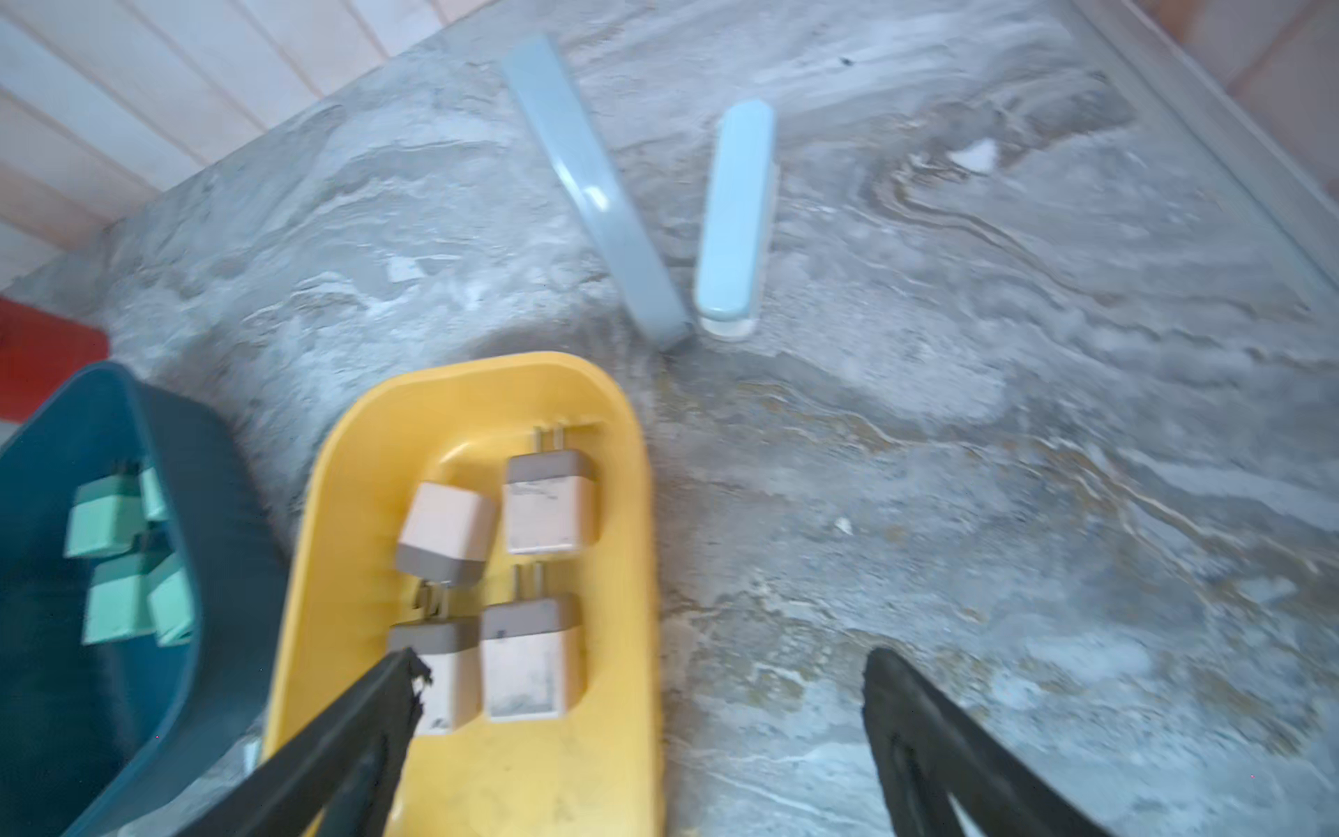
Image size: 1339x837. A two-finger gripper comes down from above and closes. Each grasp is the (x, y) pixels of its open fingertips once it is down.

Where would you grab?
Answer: [[537, 580], [547, 732]]

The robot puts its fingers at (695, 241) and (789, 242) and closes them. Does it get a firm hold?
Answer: Yes

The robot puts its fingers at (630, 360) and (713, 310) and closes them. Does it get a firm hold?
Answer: No

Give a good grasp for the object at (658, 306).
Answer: [[564, 241], [652, 184]]

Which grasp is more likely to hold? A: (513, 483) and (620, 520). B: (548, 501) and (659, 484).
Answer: A

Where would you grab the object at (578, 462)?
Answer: [[556, 575], [558, 446]]

